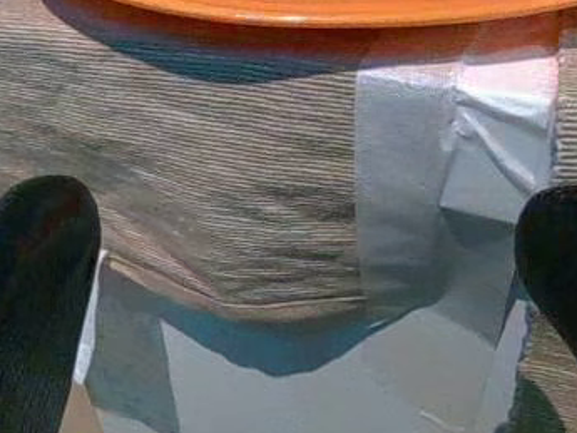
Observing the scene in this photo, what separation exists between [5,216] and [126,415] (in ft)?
1.04

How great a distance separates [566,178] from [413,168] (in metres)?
0.04

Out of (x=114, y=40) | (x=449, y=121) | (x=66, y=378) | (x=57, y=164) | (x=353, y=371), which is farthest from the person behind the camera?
(x=353, y=371)

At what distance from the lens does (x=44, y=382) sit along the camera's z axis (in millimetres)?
78

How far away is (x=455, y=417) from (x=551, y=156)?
133 millimetres

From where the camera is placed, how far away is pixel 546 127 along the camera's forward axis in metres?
0.15

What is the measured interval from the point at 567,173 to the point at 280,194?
0.07m

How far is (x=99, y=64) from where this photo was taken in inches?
7.59

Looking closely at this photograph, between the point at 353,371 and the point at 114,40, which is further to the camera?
the point at 353,371

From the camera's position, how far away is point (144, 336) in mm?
317

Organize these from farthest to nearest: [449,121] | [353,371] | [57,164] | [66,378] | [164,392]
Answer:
[164,392] → [353,371] → [57,164] → [449,121] → [66,378]

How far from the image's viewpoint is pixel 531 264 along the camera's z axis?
10.1 centimetres

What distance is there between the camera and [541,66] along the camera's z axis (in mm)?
160

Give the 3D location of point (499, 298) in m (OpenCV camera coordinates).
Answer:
(0.061, 0.024, 0.202)

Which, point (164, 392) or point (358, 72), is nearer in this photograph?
point (358, 72)

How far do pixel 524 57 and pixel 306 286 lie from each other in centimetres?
9.2

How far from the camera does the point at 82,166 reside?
0.722 feet

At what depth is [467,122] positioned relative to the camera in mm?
159

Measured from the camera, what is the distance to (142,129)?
0.644 ft

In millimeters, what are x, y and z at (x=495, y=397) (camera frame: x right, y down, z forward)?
(70, 61, 236)

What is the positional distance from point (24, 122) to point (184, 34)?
0.244 feet

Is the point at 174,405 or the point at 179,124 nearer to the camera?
the point at 179,124

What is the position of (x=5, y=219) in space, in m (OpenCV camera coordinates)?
(-0.035, 0.000, 0.082)
